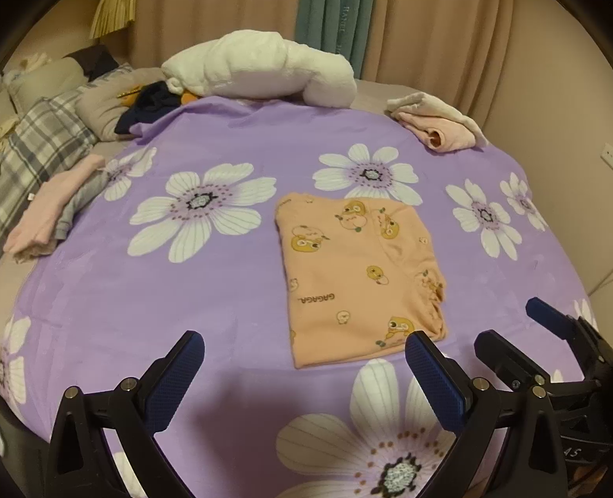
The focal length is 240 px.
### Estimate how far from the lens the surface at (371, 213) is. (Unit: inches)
12.8 in.

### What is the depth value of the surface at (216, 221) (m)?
0.341 m.

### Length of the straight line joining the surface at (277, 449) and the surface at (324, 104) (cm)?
68.1 cm.

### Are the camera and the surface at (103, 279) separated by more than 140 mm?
Yes.

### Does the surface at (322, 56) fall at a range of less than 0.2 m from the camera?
No.

